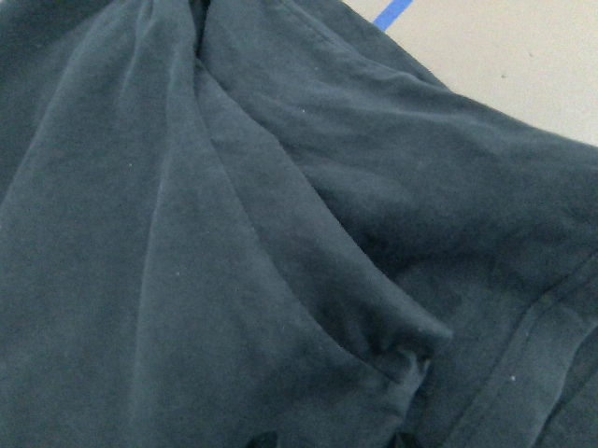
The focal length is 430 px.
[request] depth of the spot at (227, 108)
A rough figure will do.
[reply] 7 inches.
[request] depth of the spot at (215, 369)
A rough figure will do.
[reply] 6 inches.
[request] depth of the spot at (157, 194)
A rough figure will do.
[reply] 7 inches.
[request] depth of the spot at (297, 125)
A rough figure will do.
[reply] 7 inches.
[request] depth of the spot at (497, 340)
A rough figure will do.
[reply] 6 inches.
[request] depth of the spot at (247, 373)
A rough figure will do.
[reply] 6 inches.
